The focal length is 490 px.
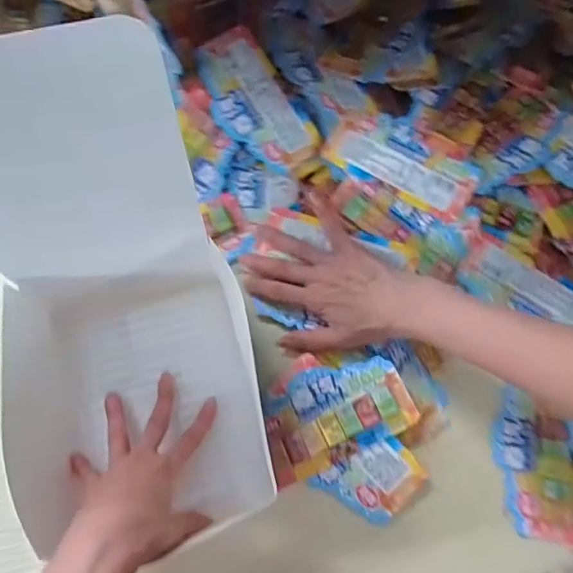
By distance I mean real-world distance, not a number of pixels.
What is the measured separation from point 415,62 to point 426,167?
10.0 cm

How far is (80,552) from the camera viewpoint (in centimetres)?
29.1

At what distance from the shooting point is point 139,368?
440 millimetres

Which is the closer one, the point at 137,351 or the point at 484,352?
the point at 484,352

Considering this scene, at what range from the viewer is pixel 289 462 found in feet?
1.364

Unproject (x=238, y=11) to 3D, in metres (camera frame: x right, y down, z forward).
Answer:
(-0.049, -0.279, 0.497)

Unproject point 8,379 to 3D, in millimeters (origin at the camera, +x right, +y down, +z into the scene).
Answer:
(-193, 64, 340)

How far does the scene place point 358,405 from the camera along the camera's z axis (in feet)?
1.379

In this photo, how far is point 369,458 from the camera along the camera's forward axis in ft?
1.371

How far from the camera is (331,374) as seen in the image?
1.438 ft

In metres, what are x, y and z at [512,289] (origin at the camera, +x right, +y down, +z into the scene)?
(0.214, 0.003, 0.464)

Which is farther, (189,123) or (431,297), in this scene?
(189,123)

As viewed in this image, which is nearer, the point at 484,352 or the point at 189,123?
the point at 484,352

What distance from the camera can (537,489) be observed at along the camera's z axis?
423 mm

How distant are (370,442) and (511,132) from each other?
33.0cm

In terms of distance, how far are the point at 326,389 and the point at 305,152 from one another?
0.234 meters

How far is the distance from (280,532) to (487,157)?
411mm

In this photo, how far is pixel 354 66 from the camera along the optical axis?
0.471 metres

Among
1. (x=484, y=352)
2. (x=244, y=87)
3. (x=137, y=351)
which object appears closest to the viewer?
(x=484, y=352)

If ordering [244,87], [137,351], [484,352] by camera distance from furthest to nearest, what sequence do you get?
[244,87] > [137,351] > [484,352]

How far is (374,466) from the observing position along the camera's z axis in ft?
1.364

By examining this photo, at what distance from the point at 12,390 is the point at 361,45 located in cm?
42.6

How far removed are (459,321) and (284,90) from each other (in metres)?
0.283
